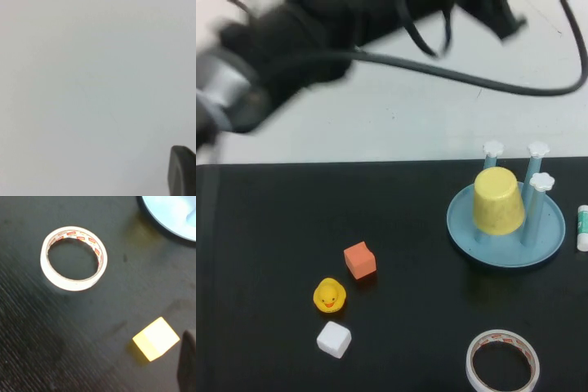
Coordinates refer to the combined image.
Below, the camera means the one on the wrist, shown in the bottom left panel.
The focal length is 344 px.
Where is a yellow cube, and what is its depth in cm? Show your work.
Position in the image: (155, 338)
Endpoints: (142, 350), (170, 327)
Apparent size = √((170 - 142)² + (350 - 327)²) = 36 px
Real size ≈ 4.7 cm
Distance = focal length · real size / apparent size = 344 · 4.7 / 36 = 44.9 cm
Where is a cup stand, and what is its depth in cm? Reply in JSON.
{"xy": [184, 227], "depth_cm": 56.6}
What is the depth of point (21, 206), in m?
0.514
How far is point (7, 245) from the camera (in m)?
0.479
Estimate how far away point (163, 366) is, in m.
0.446
